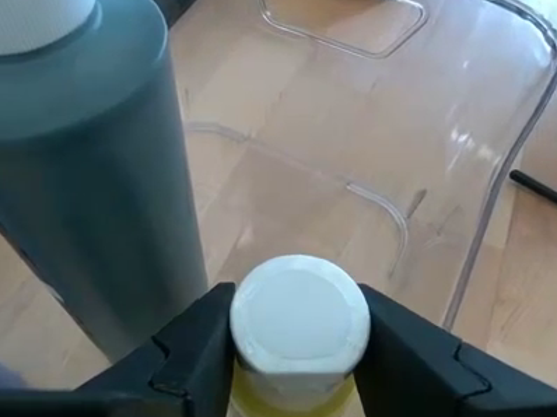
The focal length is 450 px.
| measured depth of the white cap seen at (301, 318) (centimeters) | 8.4 |
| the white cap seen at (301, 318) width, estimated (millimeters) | 26 |
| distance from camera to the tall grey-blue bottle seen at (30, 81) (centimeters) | 7.0 |
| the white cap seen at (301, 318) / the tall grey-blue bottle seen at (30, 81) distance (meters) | 0.060 |
